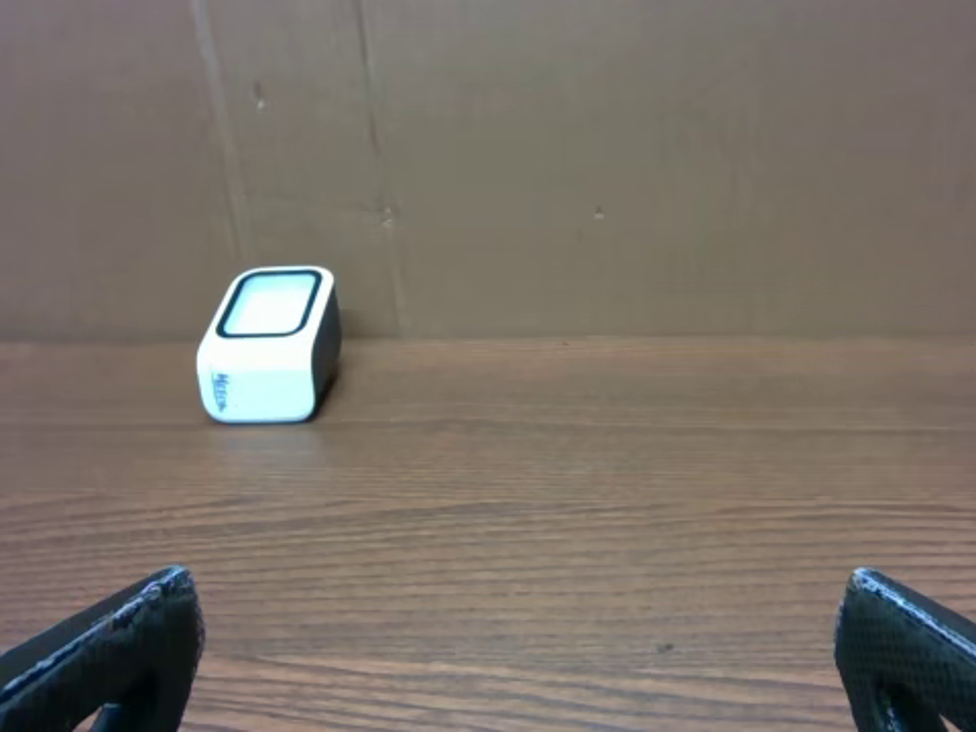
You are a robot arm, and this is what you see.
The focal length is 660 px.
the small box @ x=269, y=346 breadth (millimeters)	104
